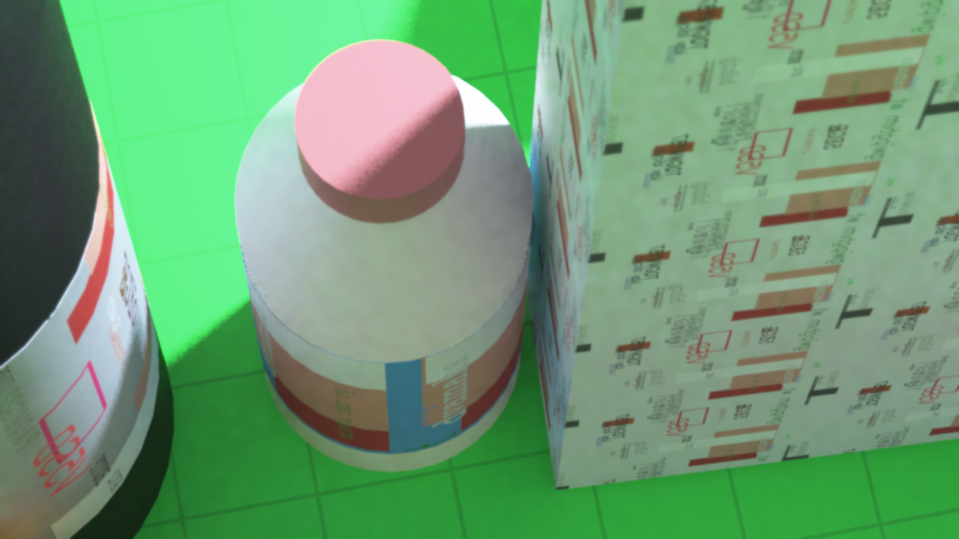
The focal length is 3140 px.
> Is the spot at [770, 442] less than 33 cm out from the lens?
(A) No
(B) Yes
A
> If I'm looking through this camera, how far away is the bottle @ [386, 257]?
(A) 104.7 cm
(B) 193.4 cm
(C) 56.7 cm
C
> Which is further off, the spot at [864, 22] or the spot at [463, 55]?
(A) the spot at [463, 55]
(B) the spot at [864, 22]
A
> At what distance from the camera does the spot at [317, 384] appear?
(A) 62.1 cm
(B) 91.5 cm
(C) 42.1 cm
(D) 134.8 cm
A
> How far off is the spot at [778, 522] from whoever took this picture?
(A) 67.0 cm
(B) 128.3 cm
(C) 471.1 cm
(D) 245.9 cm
A
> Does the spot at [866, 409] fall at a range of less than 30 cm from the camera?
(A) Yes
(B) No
B
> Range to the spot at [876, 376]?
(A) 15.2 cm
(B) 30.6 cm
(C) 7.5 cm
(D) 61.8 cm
D
